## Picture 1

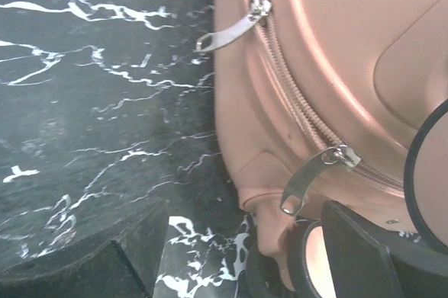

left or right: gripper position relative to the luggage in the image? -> Left
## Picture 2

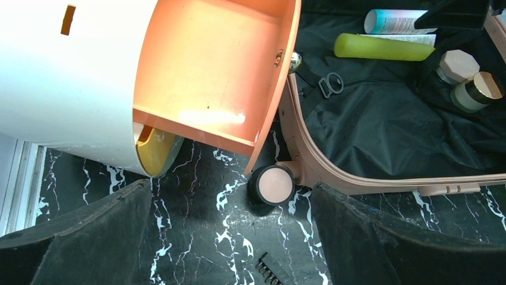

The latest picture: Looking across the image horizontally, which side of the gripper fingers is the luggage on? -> Right
